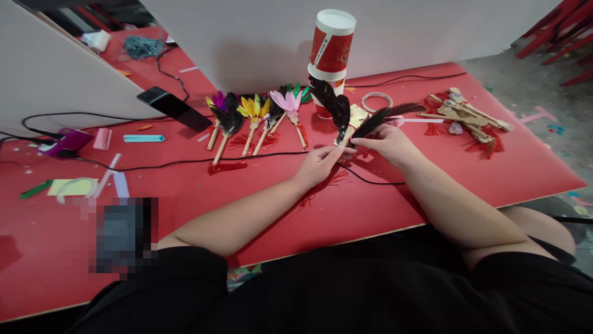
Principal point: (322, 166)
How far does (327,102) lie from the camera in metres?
0.244

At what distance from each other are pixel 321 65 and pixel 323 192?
0.318 metres

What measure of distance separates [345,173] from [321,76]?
259 mm

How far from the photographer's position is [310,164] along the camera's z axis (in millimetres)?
284

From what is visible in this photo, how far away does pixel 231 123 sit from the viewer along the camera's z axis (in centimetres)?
42.4

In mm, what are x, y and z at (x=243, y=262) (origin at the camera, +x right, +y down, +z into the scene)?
(-161, 261, 309)

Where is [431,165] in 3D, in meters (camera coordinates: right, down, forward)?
(0.193, -0.002, 0.269)

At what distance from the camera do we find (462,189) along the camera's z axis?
0.259 meters

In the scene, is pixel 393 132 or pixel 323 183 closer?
pixel 393 132

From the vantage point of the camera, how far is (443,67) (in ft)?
1.593

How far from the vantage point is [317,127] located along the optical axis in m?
0.423

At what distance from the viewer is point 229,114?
1.398ft

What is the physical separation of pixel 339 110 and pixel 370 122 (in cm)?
7.4

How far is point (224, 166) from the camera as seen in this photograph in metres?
0.385

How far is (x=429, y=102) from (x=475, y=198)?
37.7 centimetres

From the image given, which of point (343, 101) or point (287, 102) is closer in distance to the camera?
point (343, 101)

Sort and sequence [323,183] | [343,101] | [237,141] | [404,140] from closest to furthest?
[343,101], [404,140], [323,183], [237,141]

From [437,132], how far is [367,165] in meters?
0.236

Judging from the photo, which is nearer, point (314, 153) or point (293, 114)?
point (314, 153)

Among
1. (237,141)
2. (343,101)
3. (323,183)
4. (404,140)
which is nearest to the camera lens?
(343,101)

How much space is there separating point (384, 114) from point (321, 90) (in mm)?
126

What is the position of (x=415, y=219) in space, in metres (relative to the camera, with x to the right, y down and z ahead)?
(0.201, 0.153, 0.326)

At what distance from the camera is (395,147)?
0.914 ft
